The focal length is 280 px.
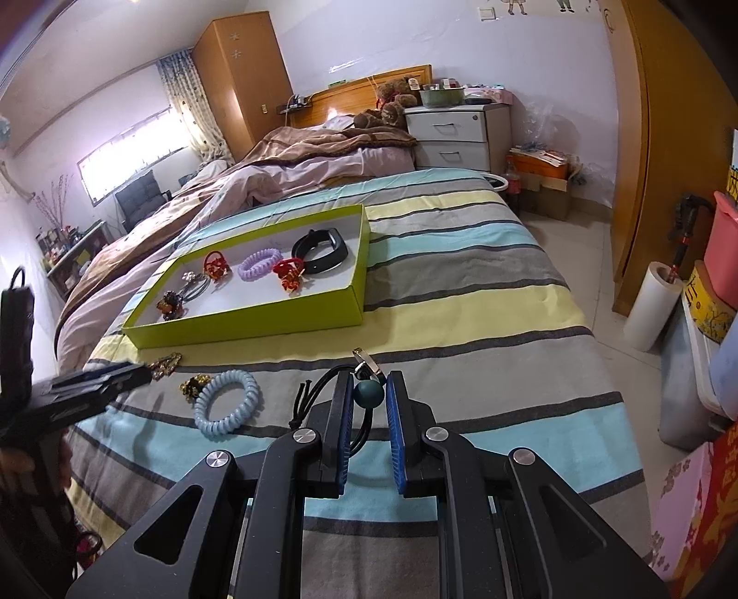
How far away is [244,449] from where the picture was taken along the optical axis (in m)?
0.145

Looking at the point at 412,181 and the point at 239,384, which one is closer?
the point at 239,384

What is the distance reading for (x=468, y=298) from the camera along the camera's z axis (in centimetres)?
19.6

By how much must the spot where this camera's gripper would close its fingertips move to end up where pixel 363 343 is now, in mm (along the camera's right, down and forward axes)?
(-3, -13, 61)

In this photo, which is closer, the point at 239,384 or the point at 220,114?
the point at 239,384

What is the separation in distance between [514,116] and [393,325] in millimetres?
1541

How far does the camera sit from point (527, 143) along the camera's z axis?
44.20 inches

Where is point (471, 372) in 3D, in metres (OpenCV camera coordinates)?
(0.060, 0.036, 0.153)

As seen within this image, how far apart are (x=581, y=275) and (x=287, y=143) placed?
193.8 centimetres

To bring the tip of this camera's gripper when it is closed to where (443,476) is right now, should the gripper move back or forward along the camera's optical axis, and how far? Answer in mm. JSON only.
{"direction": "back", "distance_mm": 67}

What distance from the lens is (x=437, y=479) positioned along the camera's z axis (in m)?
0.062

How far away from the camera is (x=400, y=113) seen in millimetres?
1104

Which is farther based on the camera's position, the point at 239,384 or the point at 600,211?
the point at 600,211

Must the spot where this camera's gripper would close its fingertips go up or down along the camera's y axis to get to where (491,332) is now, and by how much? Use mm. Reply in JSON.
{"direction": "up", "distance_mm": 22}

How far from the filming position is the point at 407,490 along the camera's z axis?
0.204ft

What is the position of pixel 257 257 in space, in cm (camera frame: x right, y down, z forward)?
(-13.2, -6.3, 32.1)

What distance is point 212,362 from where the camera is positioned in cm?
21.0

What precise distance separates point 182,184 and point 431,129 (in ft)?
8.425

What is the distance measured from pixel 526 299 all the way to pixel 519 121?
58.53 inches

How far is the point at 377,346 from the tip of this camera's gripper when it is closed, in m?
0.058

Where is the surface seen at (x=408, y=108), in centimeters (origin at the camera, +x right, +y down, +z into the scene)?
(20.9, -99.9, 113.9)

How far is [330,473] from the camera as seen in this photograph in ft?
0.209

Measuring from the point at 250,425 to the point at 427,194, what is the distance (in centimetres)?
33.9

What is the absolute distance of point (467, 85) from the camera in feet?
3.603

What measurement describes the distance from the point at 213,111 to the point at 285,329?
3.140 m

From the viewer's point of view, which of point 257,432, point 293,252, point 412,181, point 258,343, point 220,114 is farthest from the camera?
point 220,114

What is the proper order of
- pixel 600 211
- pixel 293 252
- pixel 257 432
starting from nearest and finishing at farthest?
pixel 257 432 → pixel 293 252 → pixel 600 211
